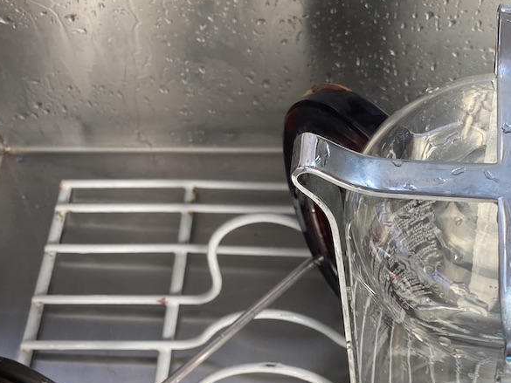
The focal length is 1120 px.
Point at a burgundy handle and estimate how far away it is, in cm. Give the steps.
Pixel: (336, 128)
Edge pixels: (332, 287), (334, 84)
Apparent span = √((334 - 332)² + (287 - 84)²) = 203 px
Real span ≈ 7.5 cm
Distance = focal length × real span / apparent span = 1120 × 7.5 / 203 = 41.4 cm
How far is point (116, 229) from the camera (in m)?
0.52
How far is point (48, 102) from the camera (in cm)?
52.0
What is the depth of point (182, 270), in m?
0.49
